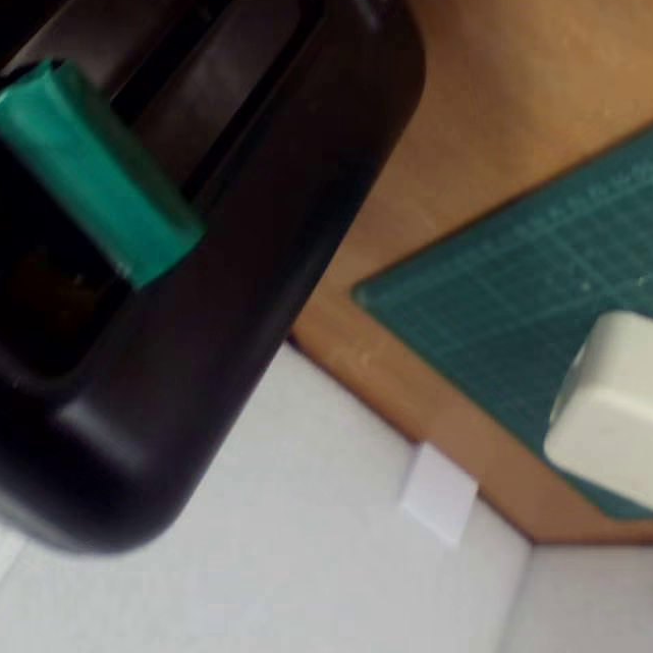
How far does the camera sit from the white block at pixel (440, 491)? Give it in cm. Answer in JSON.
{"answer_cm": 78.3}
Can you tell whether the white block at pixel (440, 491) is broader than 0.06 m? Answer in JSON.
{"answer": true}
